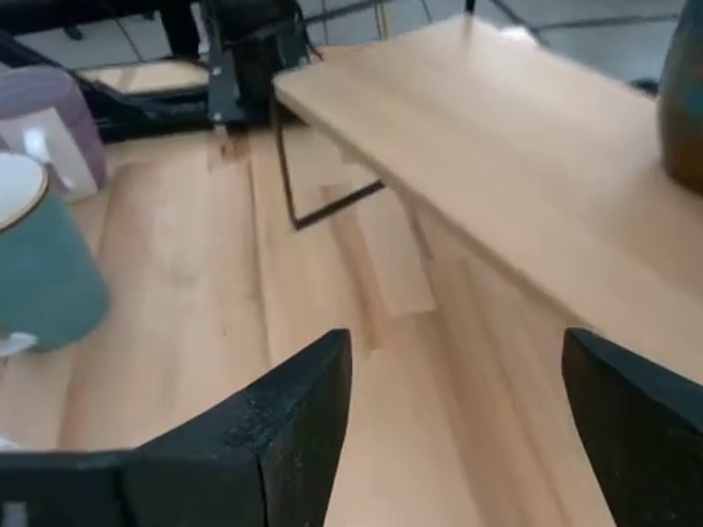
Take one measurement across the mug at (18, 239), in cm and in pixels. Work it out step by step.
Actual size ≈ 13.3 cm
Edge pixels: (18, 155), (18, 352)
Size in pixels = 352 - 155 = 197 px
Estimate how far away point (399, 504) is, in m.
0.299
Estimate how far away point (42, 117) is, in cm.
40.5
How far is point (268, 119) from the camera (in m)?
0.563
